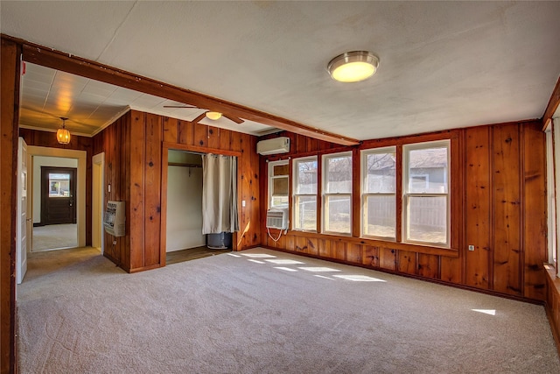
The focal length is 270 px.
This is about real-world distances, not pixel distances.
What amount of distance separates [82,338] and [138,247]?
6.56 ft

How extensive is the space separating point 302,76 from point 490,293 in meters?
3.74

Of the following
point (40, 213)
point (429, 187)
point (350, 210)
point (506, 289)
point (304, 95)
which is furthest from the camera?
point (40, 213)

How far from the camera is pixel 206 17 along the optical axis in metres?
1.47

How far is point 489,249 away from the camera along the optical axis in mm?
3604

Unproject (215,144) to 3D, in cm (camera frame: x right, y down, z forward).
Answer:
(-129, -84, 533)

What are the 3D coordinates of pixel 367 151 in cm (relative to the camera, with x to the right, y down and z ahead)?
(157, -63, 477)

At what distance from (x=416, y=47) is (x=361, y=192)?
10.7 ft

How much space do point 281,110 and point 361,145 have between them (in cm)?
223

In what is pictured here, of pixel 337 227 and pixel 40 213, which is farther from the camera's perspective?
pixel 40 213

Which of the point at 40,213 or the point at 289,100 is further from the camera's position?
the point at 40,213

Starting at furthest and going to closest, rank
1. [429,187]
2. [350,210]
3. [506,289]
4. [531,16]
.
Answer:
[350,210] > [429,187] > [506,289] > [531,16]

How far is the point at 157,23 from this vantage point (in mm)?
1522

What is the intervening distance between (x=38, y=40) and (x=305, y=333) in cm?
299

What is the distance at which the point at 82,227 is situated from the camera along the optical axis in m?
6.13

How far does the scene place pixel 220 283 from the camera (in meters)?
3.82

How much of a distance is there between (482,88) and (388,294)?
2541 mm

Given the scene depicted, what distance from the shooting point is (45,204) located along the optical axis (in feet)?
32.2

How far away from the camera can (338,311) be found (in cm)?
295

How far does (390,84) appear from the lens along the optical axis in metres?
2.34

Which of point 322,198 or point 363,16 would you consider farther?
point 322,198

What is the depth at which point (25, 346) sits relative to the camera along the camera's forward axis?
2219mm

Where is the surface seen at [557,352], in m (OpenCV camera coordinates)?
(2.35, 1.40, 2.25)
